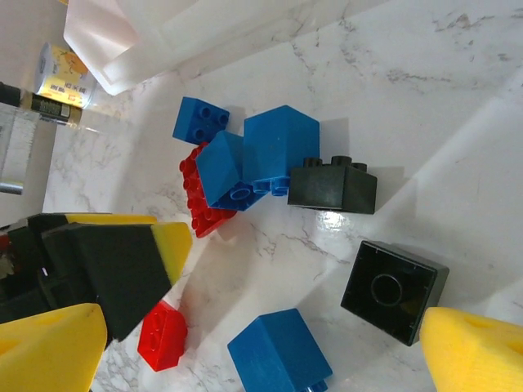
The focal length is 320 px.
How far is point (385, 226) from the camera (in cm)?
15.6
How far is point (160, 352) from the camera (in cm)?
23.2
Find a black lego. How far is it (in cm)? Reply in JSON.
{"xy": [394, 290], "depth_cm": 12.9}
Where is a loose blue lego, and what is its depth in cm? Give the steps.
Pixel: (278, 351)
Endpoints: (238, 375), (316, 343)
Size in pixels = √((316 − 238)² + (375 − 343)²) = 84 px
Actual size ≈ 4.4 cm
Distance = focal length × actual size / size in pixels = 320 × 4.4 / 84 = 16.8 cm
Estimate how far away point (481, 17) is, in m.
0.138
